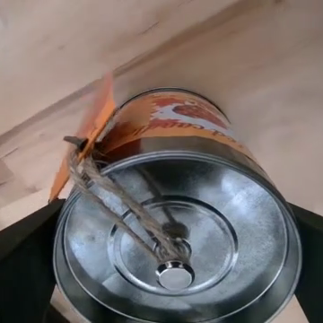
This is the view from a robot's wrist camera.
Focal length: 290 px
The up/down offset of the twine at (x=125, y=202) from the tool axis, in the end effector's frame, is 1.8 cm up.
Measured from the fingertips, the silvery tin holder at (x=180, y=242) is 2.4 cm away.
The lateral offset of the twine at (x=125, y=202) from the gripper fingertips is 1.5 cm left.
